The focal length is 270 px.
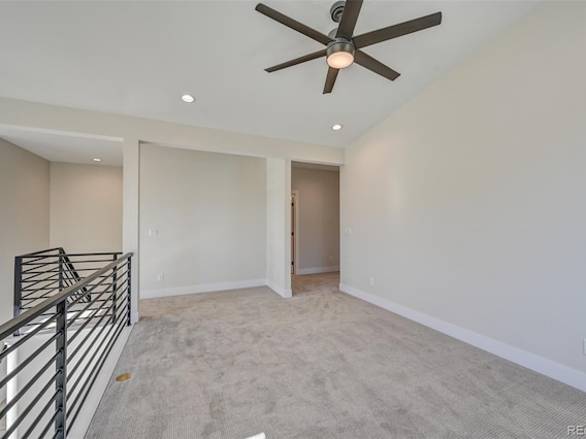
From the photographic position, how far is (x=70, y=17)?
2.26m

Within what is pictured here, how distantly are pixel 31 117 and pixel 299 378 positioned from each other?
3933 millimetres

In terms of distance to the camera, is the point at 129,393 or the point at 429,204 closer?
the point at 129,393

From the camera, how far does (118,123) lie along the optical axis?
3497mm

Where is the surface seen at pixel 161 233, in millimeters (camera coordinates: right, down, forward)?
(-2281, 243, 4863)

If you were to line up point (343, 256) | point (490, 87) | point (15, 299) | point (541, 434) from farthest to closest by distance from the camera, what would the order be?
point (343, 256) > point (15, 299) > point (490, 87) > point (541, 434)

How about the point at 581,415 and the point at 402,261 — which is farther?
the point at 402,261

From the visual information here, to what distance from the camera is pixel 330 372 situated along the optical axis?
2361 mm

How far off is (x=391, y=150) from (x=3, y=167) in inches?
222

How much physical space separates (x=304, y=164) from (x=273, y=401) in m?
4.90

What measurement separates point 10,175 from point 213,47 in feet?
13.0

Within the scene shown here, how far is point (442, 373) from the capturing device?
2.31 m

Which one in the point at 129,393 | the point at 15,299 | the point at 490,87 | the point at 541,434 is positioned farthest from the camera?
the point at 15,299

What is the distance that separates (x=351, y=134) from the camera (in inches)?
177

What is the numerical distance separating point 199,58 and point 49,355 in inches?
153

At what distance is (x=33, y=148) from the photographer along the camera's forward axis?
15.1 ft

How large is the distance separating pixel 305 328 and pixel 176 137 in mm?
3033

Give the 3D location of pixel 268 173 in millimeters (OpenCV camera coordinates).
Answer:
(-453, -883, 5267)

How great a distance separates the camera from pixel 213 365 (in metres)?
2.53

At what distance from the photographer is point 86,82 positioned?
2.93 metres

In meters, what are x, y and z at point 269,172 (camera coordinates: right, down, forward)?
(-0.43, -0.89, 5.22)

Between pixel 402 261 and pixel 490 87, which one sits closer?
pixel 490 87

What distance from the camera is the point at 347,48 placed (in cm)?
202
